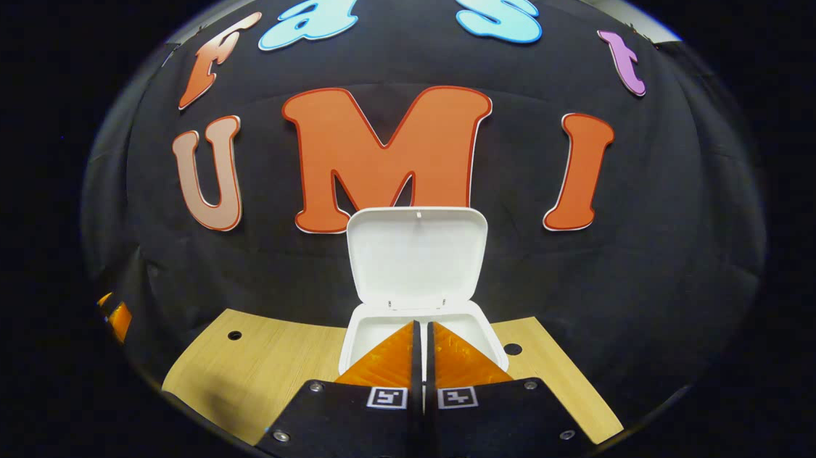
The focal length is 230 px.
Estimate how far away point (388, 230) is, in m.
0.327
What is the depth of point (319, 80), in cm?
30.7
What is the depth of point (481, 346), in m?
0.280
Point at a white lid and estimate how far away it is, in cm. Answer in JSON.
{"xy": [416, 245], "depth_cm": 33.9}
